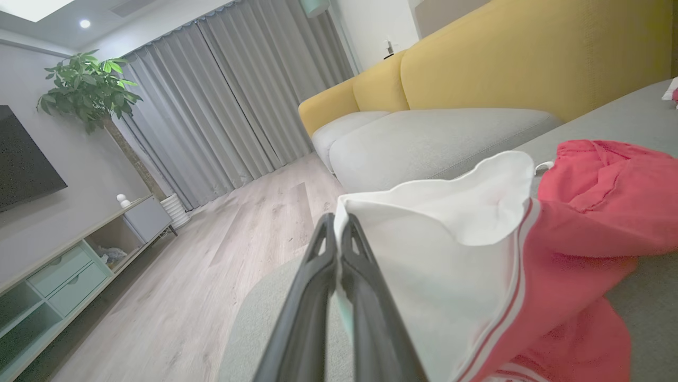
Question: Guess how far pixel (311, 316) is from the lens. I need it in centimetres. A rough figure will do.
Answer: 6 centimetres

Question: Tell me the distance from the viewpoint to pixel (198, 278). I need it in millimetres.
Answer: 1530 millimetres

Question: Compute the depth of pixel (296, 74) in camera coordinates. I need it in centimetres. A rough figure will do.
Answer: 338 centimetres

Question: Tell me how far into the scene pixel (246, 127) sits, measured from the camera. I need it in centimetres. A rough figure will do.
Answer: 346 centimetres

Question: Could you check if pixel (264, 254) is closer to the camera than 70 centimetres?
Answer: Nope

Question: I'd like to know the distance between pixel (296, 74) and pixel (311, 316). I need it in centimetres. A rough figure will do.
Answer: 377 centimetres

